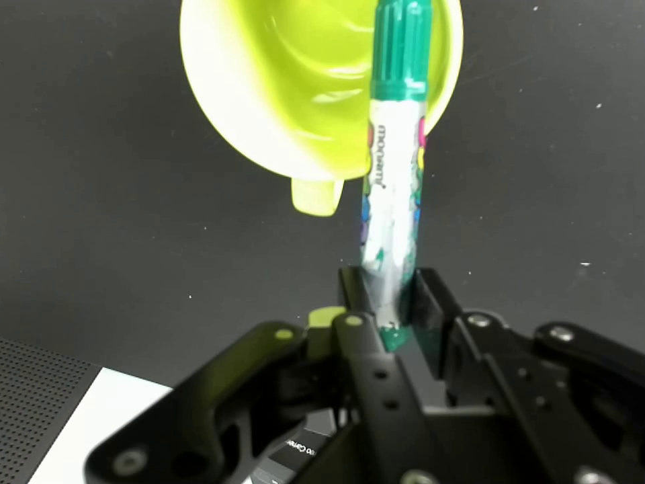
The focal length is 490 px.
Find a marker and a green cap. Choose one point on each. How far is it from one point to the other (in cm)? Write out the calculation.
Marker: at (396, 136), depth ≈ 14.9 cm
Green cap: at (402, 41), depth ≈ 14.1 cm
Difference across the image ≈ 2.5 cm
Depth difference = 14.9 - 14.1 = 0.8 cm
Straight-line distance = √(difference across the image² + depth difference²) = √(2.5² + 0.8²) = 2.6 cm
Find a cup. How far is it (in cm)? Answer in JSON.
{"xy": [277, 52], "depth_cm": 19.6}
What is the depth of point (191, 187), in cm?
30.8
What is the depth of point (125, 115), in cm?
28.7
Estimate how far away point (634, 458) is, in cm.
10.3
